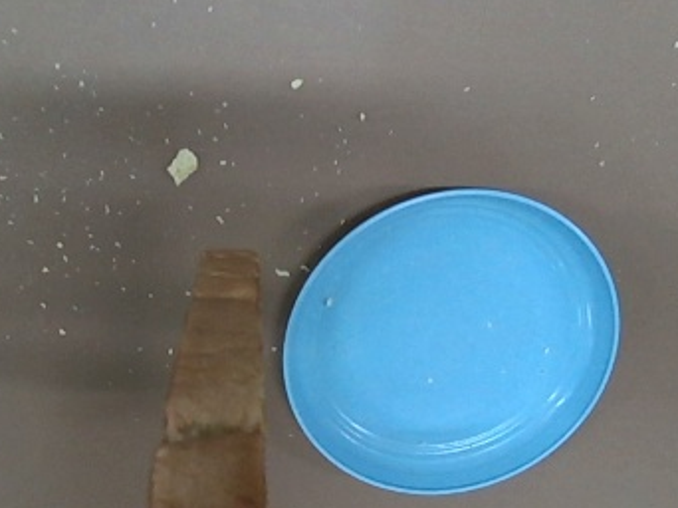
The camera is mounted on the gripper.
**Question:** What is the distance between the camera and the spot at pixel (50, 10)? Reply in plain English.
**Answer:** About 382 millimeters from the camera.

**Question:** What's the distance to the spot at pixel (10, 131) from the camera position? Reply in plain English.
**Answer:** 397 millimeters from the camera.

**Question:** Work out how far the spot at pixel (163, 312) is from the camera's viewpoint. Reply in plain English.
**Answer:** Looks like 444 millimeters.

**Question:** Is the spot at pixel (474, 90) further back in the scene than the spot at pixel (205, 439)?
**Answer:** Yes.

**Question:** What is the direct line distance between the spot at pixel (474, 90) and the spot at pixel (50, 10)? Reply in plain English.
**Answer:** It's about 225 millimeters.

**Question:** How much distance lies between the spot at pixel (250, 90) and the spot at pixel (205, 439), point to point? Reply in plain English.
**Answer:** Around 315 millimeters, point to point.

**Question:** how far between the spot at pixel (435, 352) and the spot at pixel (10, 131)
Reply in plain English.
**Answer:** It comes to 274 millimeters.

